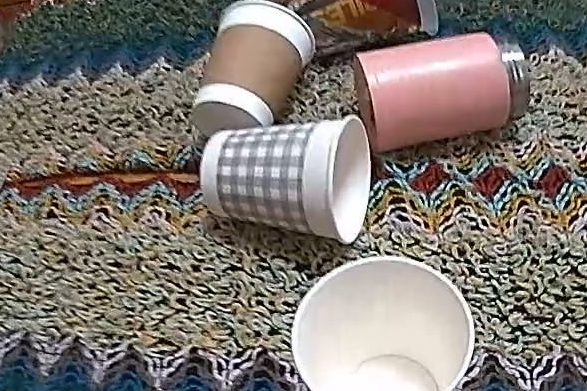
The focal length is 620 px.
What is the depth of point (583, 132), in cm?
40.9
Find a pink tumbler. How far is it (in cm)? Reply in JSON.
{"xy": [440, 90], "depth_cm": 36.6}
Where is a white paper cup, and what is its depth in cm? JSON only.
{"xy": [383, 350], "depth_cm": 28.5}
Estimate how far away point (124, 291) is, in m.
0.361
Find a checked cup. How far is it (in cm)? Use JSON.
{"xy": [288, 177], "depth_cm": 32.7}
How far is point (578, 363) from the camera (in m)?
0.323
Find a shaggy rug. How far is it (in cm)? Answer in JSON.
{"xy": [58, 304], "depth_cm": 35.6}
